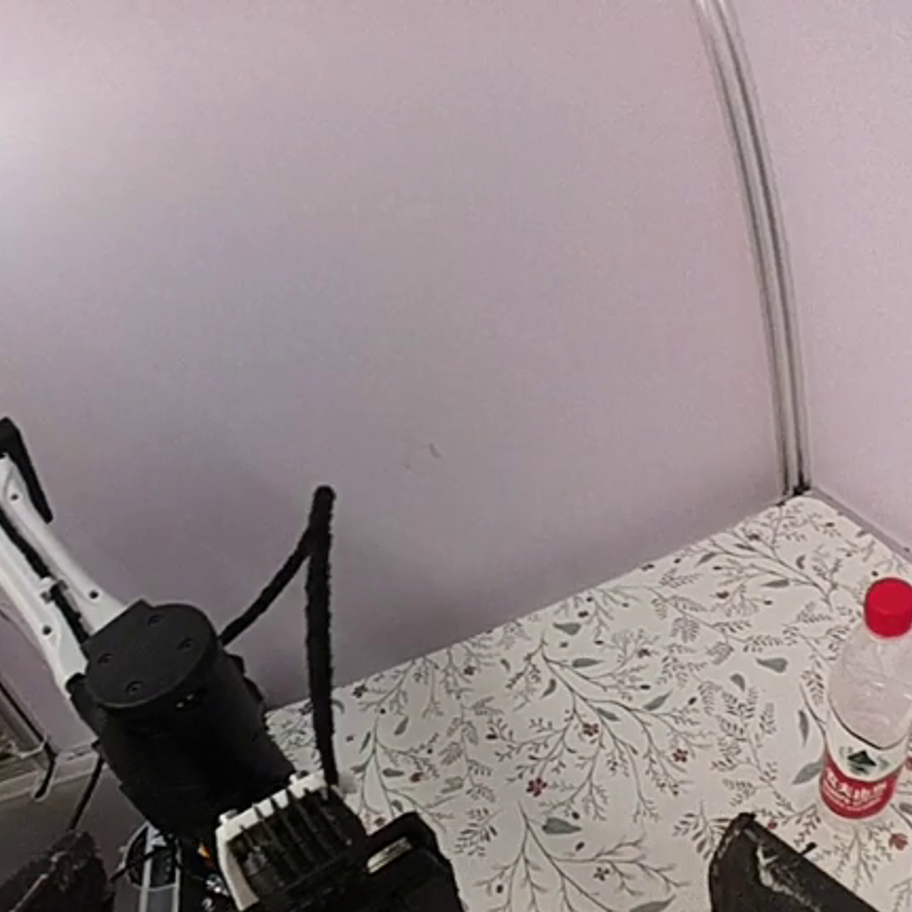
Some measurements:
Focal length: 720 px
**If the camera were level and pointing due south, would the labelled bottle at 877,678 be toward the east or west?**
west

**If one arm comes in from the left edge of the photo and another from the right, which arm is nearer to the labelled bottle at 877,678, right or left?**
right

